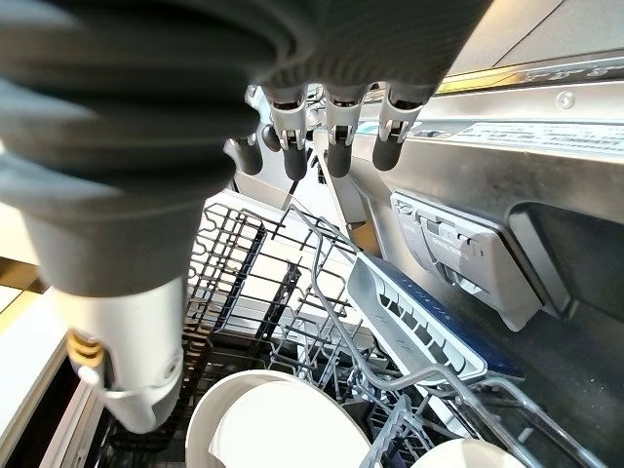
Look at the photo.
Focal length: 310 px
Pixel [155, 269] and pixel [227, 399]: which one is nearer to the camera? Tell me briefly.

Pixel [155, 269].

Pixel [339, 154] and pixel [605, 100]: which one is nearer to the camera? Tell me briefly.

Pixel [605, 100].

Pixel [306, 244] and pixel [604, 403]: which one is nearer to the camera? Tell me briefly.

Pixel [604, 403].

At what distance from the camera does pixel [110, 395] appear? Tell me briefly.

Around 7.9 cm.

